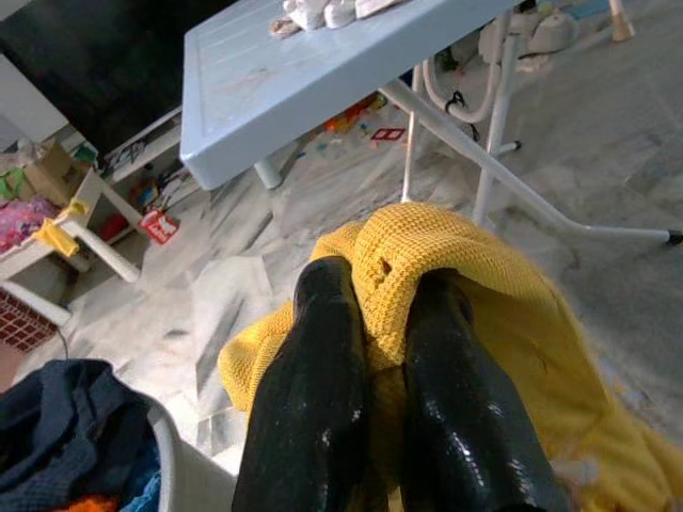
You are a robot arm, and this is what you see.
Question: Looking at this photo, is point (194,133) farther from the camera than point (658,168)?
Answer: No

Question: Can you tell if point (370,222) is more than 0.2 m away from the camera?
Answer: No

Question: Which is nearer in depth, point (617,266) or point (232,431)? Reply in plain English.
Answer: It looks like point (617,266) is nearer.

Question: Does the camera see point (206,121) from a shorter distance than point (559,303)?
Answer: No

